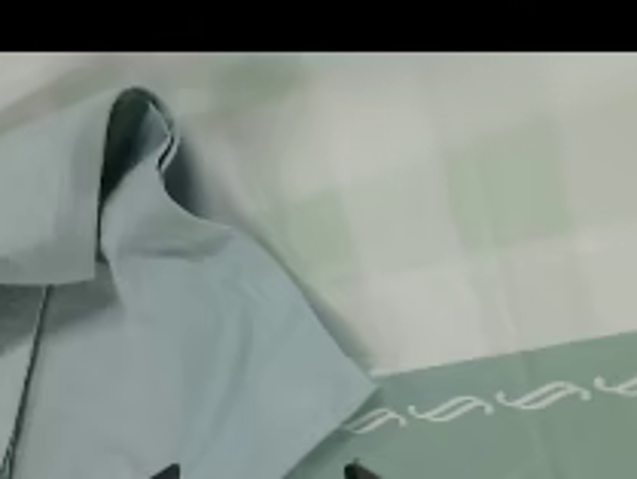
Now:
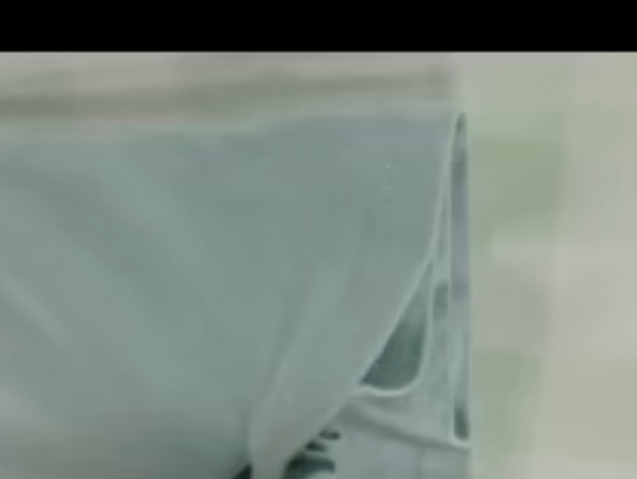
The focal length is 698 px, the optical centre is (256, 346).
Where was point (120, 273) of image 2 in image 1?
out of view
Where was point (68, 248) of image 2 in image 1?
out of view
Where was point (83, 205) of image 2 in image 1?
out of view
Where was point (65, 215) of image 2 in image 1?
out of view
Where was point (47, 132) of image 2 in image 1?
out of view
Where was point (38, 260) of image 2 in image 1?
out of view
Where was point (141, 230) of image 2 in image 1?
out of view
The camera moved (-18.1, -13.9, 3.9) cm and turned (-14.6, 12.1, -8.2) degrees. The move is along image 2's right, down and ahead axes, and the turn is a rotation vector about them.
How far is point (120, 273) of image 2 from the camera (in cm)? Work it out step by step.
In image 1: out of view, so can't triangulate
Depth ≈ 27.4 cm
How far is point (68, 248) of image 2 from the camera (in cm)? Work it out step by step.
In image 1: out of view, so can't triangulate
Depth ≈ 27.5 cm
